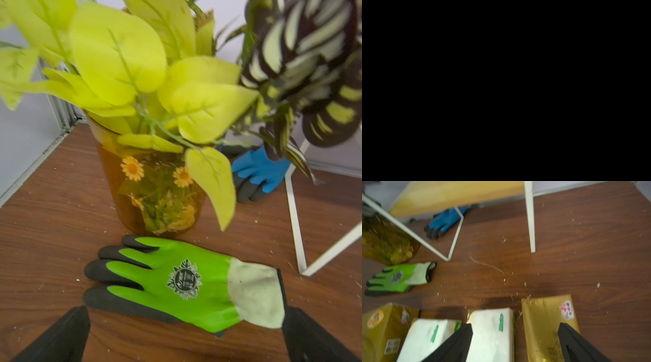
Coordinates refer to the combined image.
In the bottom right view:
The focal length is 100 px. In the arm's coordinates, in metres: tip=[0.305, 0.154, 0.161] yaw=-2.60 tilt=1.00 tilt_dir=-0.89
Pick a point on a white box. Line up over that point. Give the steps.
White box: pixel (491, 329)
Going straight down, the gripper lands at: (523, 332)
Offset right in the image ≈ -0.057 m
Offset up in the image ≈ 0.003 m
Image right, in the arm's axes = (cos(yaw), sin(yaw)) = (cos(-2.60), sin(-2.60)) = (-0.857, -0.516)
Image up, in the arm's axes = (-sin(yaw), cos(yaw)) = (0.516, -0.857)
Move = offset right * image right + offset up * image up = -0.057 * (-0.857, -0.516) + 0.003 * (0.516, -0.857) = (0.050, 0.027) m
Goal = tip + move = (0.305, 0.154) + (0.050, 0.027) = (0.355, 0.181) m
Length of the move = sqrt(0.050^2 + 0.027^2) = 0.057 m
Lined up before the move (within 0.02 m)? 0.057 >= 0.02, so no
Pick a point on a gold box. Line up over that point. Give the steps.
Gold box: pixel (541, 322)
Going straight down, the gripper lands at: (523, 332)
Offset right in the image ≈ 0.028 m
Offset up in the image ≈ 0.012 m
Image right, in the arm's axes = (cos(yaw), sin(yaw)) = (cos(-2.60), sin(-2.60)) = (-0.857, -0.516)
Image up, in the arm's axes = (-sin(yaw), cos(yaw)) = (0.516, -0.857)
Move = offset right * image right + offset up * image up = 0.028 * (-0.857, -0.516) + 0.012 * (0.516, -0.857) = (-0.018, -0.025) m
Goal = tip + move = (0.305, 0.154) + (-0.018, -0.025) = (0.287, 0.129) m
Length of the move = sqrt((-0.018)^2 + (-0.025)^2) = 0.031 m
Lined up before the move (within 0.02 m)? 0.031 >= 0.02, so no
